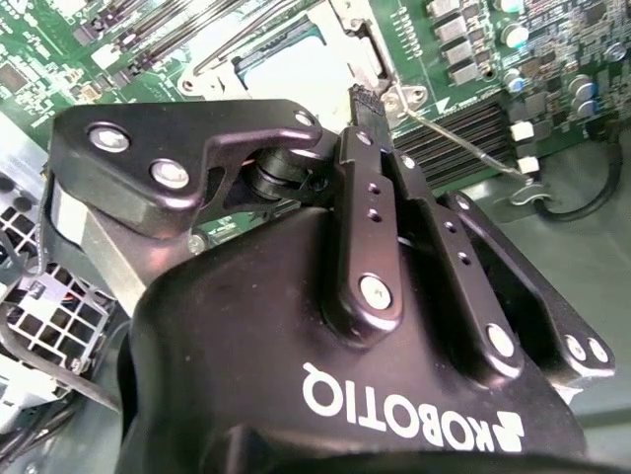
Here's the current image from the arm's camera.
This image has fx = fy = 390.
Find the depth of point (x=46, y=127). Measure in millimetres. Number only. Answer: 204
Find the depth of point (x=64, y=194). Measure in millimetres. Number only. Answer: 70
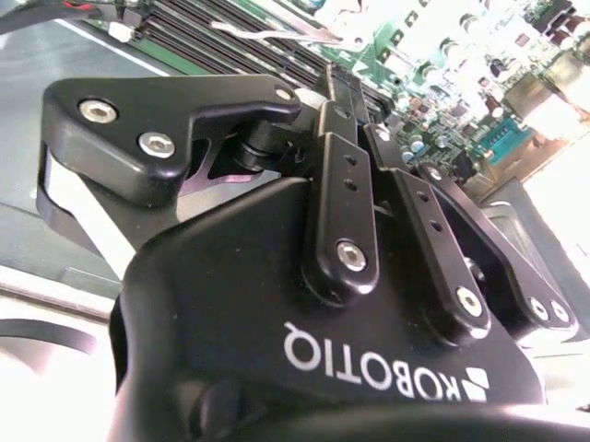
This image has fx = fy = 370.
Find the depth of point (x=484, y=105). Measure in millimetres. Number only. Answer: 213
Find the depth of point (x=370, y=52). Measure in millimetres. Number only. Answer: 194
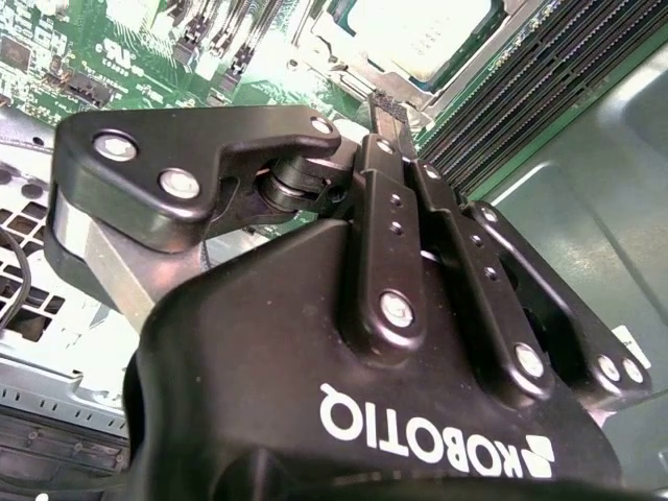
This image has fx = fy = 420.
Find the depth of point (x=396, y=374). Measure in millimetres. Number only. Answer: 62
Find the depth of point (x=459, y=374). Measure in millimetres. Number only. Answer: 68
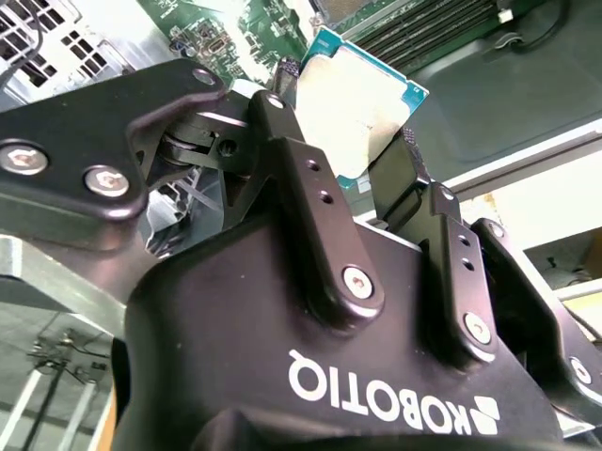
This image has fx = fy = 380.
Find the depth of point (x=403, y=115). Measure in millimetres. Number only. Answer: 134
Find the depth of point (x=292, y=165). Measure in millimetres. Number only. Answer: 78
